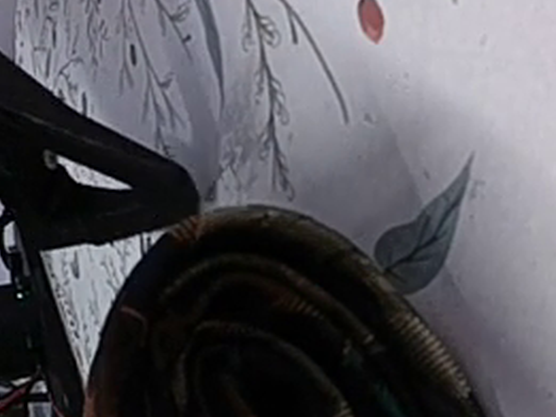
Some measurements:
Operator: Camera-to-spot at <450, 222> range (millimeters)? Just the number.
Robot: 91
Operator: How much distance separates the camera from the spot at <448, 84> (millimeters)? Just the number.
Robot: 89
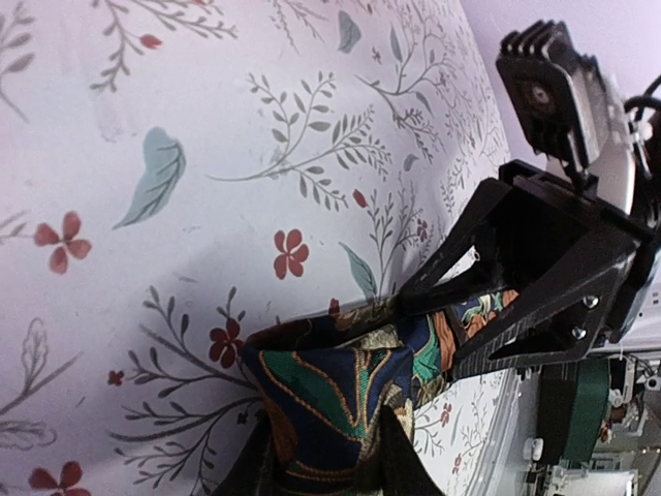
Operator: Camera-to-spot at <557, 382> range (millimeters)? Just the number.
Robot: 631
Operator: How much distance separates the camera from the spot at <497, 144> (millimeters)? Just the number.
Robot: 437
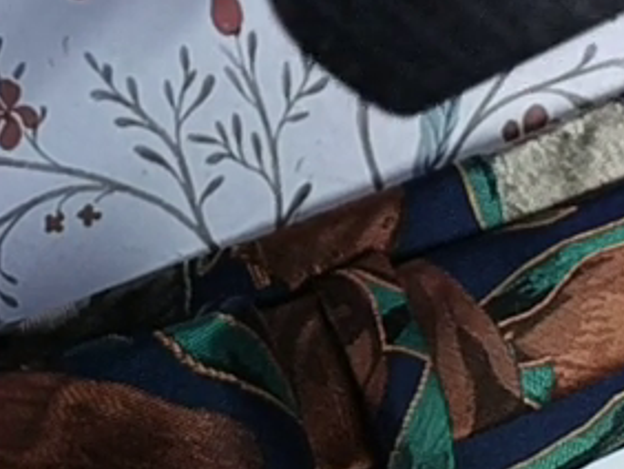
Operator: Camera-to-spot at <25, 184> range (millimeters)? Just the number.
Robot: 132
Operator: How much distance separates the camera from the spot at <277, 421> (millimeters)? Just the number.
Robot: 95
